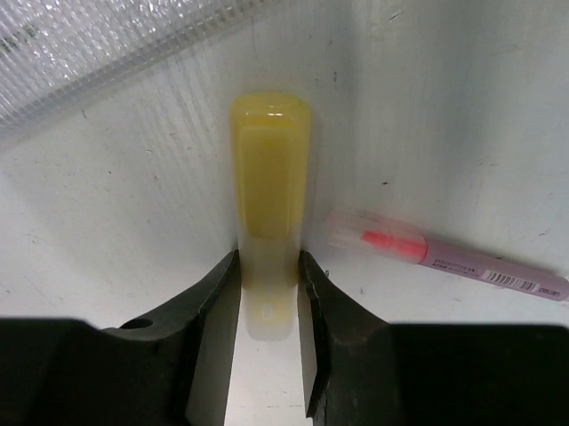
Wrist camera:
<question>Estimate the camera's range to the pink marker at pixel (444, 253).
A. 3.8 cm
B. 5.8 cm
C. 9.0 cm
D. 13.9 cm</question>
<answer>D. 13.9 cm</answer>
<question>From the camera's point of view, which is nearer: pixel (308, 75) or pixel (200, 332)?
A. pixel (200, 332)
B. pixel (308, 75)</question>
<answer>A. pixel (200, 332)</answer>
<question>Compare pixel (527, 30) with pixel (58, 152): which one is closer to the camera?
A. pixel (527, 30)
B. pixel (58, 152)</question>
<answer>A. pixel (527, 30)</answer>
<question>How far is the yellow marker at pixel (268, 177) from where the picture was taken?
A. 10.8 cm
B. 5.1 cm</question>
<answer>A. 10.8 cm</answer>
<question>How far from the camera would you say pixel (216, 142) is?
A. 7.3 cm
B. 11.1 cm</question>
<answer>B. 11.1 cm</answer>
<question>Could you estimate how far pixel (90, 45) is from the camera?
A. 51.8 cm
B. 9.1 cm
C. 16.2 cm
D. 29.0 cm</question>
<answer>B. 9.1 cm</answer>
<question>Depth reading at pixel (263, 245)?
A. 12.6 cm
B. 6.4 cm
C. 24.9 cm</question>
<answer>A. 12.6 cm</answer>
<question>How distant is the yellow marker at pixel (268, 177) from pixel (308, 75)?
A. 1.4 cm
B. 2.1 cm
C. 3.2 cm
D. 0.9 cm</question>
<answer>C. 3.2 cm</answer>
